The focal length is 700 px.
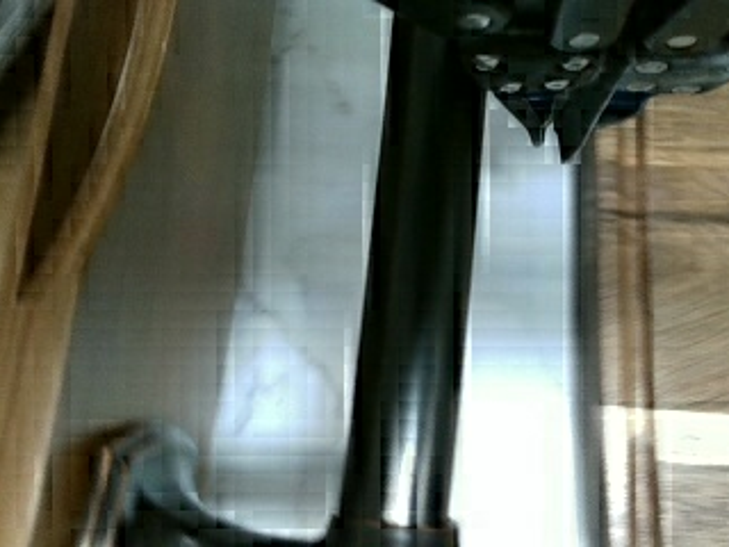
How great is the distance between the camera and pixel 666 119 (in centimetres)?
21.2

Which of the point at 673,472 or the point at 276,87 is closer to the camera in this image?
the point at 673,472

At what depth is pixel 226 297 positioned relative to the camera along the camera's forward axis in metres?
0.212

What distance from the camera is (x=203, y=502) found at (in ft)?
0.665

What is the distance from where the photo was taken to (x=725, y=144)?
0.211 metres

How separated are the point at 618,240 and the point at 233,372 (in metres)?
0.121

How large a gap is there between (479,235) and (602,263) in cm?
3.8

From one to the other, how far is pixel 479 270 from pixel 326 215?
1.95 inches

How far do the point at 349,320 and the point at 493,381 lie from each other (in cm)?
4.6

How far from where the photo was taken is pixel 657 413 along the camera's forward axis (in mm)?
198

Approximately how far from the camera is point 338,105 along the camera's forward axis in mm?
221

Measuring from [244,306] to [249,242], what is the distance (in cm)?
1.9

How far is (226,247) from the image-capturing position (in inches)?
8.45

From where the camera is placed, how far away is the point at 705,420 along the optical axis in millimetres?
197

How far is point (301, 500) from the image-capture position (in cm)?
20.1

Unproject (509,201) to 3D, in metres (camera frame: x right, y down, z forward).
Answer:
(0.045, -0.022, 0.214)

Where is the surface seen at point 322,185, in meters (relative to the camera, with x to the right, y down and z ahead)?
(-0.013, -0.027, 0.218)

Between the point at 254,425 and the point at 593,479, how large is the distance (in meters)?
0.099

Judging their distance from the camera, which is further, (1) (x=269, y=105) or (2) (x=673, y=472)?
(1) (x=269, y=105)

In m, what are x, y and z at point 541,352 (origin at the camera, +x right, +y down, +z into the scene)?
(0.052, 0.023, 0.205)
